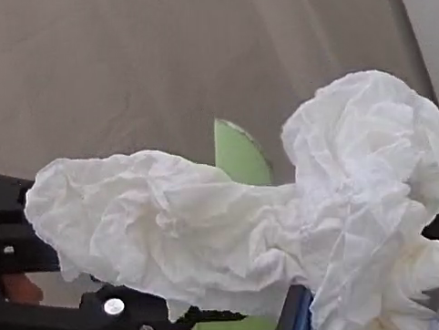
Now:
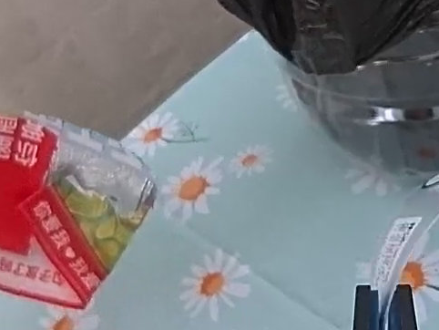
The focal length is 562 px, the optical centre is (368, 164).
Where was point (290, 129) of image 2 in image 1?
out of view
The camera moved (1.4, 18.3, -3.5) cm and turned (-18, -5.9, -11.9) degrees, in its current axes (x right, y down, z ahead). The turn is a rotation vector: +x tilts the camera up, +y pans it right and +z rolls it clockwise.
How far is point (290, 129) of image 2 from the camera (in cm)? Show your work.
In image 1: out of view, so can't triangulate
Depth ≈ 45.9 cm
